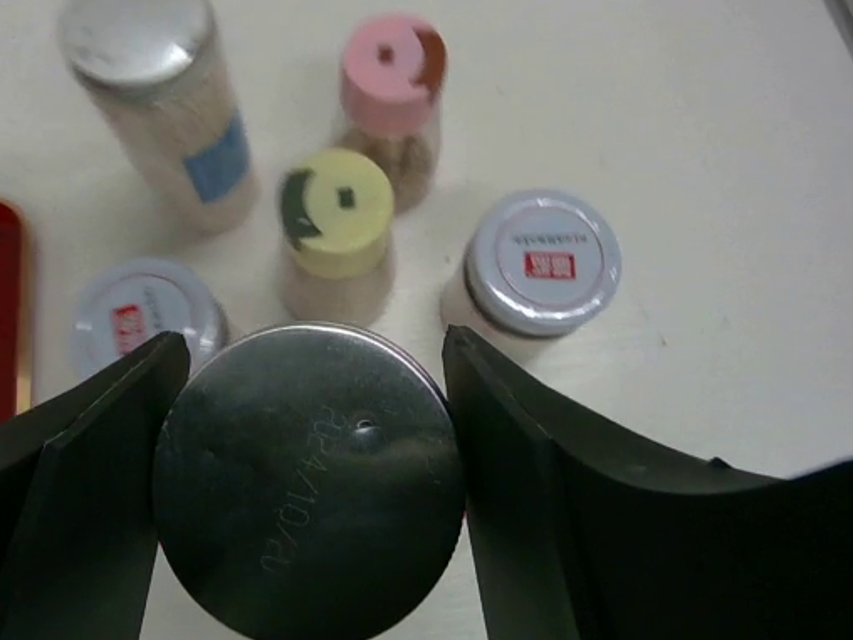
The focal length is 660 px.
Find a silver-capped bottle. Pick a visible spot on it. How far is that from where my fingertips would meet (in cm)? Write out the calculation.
Where the fingertips would meet: at (314, 345), depth ≈ 14.9 cm
Silver-capped bottle: at (138, 31), depth ≈ 24.4 cm
Ahead = object depth − fingertip depth = 24.4 − 14.9 = 9.5 cm
Right of the fingertips ≈ -6.9 cm
Down from the fingertips ≈ -10.4 cm
Distance = √(ahead² + right² + down²) = √(9.5² + (-6.9)² + (-10.4)²) = 15.7 cm
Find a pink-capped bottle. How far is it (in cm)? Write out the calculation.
Location: (395, 52)
Edges: (345, 111), (439, 113)
Span in pixels = √((439 − 345)² + (113 − 111)²) = 94 px
Real span ≈ 4.4 cm
Depth = focal length × real span / span in pixels = 660 × 4.4 / 94 = 30.9 cm
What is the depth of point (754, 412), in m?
0.341
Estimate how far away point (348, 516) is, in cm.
10.8
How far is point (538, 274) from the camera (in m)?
0.270
